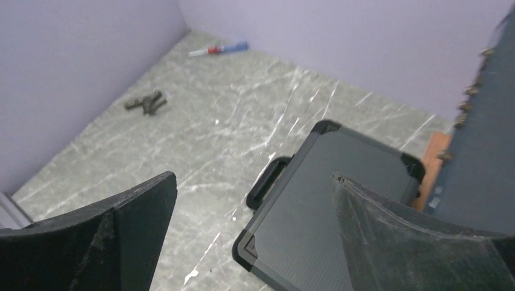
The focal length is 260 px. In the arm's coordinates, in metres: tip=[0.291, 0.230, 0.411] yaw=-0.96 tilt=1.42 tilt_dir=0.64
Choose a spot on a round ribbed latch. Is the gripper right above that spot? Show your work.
Round ribbed latch: at (462, 117)
Going straight down, the gripper lands at: (286, 258)
Gap right in the picture: about 0.193 m
Gap up in the picture: about 0.097 m
Picture right, in the arm's axes = (cos(yaw), sin(yaw)) = (cos(-0.96), sin(-0.96)) = (0.574, -0.819)
Picture up, in the arm's axes = (-sin(yaw), cos(yaw)) = (0.819, 0.574)
Move = gap right * picture right + gap up * picture up = 0.193 * (0.574, -0.819) + 0.097 * (0.819, 0.574) = (0.190, -0.102) m
Target = tip + move = (0.291, 0.230) + (0.190, -0.102) = (0.481, 0.128) m
Distance to move = sqrt(0.190^2 + (-0.102)^2) = 0.216 m
Lined up (within 0.02 m)? 0.216 >= 0.02, so no
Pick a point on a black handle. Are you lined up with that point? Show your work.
Black handle: at (277, 165)
Going straight down, the gripper lands at: (286, 258)
Gap right in the picture: about -0.015 m
Gap up in the picture: about 0.201 m
Picture right, in the arm's axes = (cos(yaw), sin(yaw)) = (cos(-0.96), sin(-0.96)) = (0.574, -0.819)
Picture up, in the arm's axes = (-sin(yaw), cos(yaw)) = (0.819, 0.574)
Move = gap right * picture right + gap up * picture up = -0.015 * (0.574, -0.819) + 0.201 * (0.819, 0.574) = (0.156, 0.128) m
Target = tip + move = (0.291, 0.230) + (0.156, 0.128) = (0.447, 0.358) m
Distance to move = sqrt(0.156^2 + 0.128^2) = 0.202 m
Lined up (within 0.02 m)? 0.202 >= 0.02, so no
